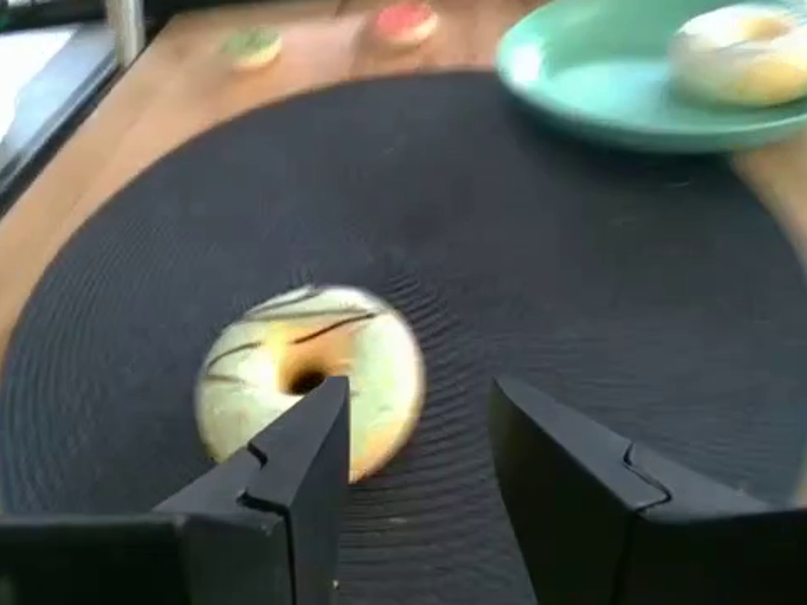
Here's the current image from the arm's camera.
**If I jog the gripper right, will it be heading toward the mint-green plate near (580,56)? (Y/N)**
Y

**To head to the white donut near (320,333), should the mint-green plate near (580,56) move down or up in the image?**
down

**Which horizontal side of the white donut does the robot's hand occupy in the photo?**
right

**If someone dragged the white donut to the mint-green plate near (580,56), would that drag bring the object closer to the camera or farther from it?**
farther

